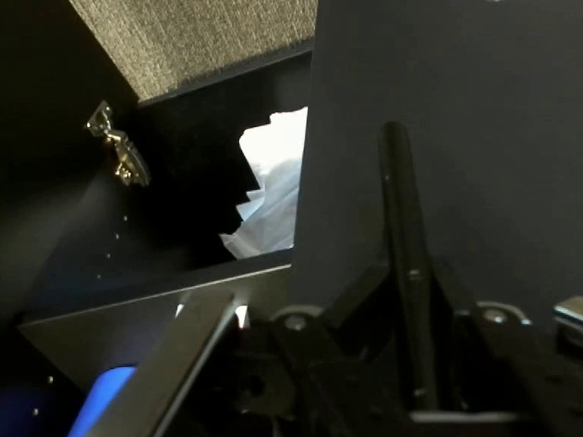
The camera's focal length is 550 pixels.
Check whether the distance from the camera to the point at column 1, row 62 exceeds 100 centimeters. No.
Figure out whether the point at column 483, row 323 or the point at column 177, row 113 is nearer the camera. The point at column 483, row 323.
How far does the point at column 217, row 67 sit from the point at column 483, row 323, in centimeters? ~80.2 centimeters.
Which one's nearer, the point at column 209, row 126 or the point at column 129, row 278? The point at column 129, row 278.
Tell me how far into the scene the point at column 501, row 314 sits, measured from the camera. Give it in centimeters. ~12.7 centimeters.
Checking: how far is the point at column 217, row 67 from my camera right now, in centimeters? ~86.6 centimeters.
If you measured straight from the point at column 129, row 278 to the point at column 1, row 62 with a ruler, what would you get, in centimeters? ~26.3 centimeters.
Length of the straight line joining the point at column 501, row 314 and the point at column 209, row 126, in centimeters? ~66.2 centimeters.
